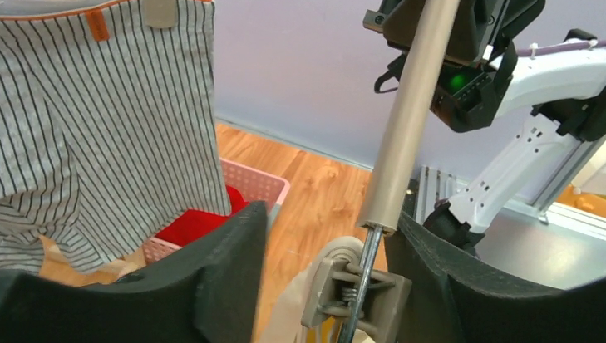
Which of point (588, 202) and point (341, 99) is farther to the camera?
point (588, 202)

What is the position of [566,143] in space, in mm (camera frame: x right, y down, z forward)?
(354, -38, 456)

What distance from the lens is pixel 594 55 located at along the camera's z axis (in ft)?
1.25

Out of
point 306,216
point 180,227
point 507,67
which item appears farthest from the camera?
point 306,216

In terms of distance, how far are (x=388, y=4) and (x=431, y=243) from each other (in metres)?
0.18

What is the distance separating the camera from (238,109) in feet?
3.24

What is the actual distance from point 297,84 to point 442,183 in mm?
433

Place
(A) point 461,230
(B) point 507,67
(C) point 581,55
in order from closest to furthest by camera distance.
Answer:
(B) point 507,67
(C) point 581,55
(A) point 461,230

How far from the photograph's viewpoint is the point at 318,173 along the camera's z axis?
2.693 ft

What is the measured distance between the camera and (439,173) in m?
0.89

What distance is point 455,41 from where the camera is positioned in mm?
189

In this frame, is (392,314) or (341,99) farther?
(341,99)

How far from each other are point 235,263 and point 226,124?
2.774 feet

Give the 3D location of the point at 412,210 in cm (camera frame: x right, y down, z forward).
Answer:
(24.6, 8.7, 79.0)

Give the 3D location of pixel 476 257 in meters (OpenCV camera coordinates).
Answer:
(0.323, 0.159, 0.647)

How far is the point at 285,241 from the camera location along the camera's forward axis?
2.180ft

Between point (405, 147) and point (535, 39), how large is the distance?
718 millimetres

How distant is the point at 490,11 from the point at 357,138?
0.72 metres

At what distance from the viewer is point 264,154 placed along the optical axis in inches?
33.24

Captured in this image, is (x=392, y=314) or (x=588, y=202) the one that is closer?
(x=392, y=314)

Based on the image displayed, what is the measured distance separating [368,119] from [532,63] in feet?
1.73

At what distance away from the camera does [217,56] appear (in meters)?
0.91

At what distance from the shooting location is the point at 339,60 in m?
0.81
